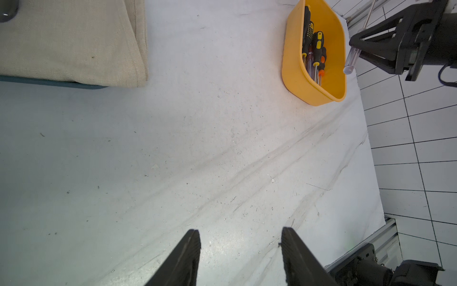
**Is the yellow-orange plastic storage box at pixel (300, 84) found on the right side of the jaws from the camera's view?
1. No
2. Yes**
2

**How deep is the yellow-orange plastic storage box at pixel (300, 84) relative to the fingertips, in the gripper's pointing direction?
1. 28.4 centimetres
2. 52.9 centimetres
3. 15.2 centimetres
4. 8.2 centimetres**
1

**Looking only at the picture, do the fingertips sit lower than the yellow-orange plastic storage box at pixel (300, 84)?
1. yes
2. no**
1

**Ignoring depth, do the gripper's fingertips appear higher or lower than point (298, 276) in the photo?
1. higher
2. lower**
1

